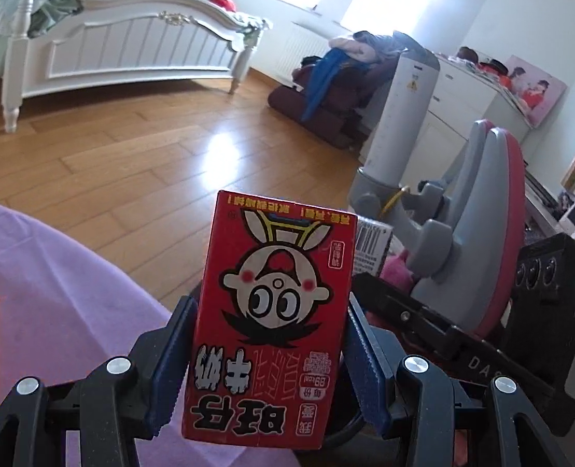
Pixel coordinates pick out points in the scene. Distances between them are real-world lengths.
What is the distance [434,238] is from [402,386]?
0.435 metres

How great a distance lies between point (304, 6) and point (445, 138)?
220.0 centimetres

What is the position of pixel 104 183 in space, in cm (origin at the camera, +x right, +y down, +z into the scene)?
(-67.5, -18.6, 104.3)

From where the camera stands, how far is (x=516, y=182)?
0.348m

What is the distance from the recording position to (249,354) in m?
0.100

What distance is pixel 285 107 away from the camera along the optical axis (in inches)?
99.49

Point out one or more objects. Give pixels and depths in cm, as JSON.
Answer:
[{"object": "bed", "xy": [115, 32], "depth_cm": 116.8}, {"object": "purple worktop", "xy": [52, 274], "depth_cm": 17.9}, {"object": "red milk carton", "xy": [270, 316], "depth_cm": 10.2}]

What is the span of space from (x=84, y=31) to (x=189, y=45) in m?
0.794

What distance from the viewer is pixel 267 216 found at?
0.106 metres

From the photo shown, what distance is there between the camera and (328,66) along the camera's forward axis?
2208 millimetres

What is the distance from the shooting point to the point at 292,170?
184.1 centimetres

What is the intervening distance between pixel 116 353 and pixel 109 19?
1.574 meters

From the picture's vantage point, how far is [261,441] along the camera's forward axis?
3.73 inches

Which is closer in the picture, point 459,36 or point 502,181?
point 502,181

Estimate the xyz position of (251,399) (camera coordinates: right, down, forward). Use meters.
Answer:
(-0.011, 0.056, 0.097)

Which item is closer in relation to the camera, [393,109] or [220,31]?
[393,109]

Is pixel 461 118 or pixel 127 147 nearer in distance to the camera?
pixel 127 147

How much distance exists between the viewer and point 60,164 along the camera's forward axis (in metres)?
0.995
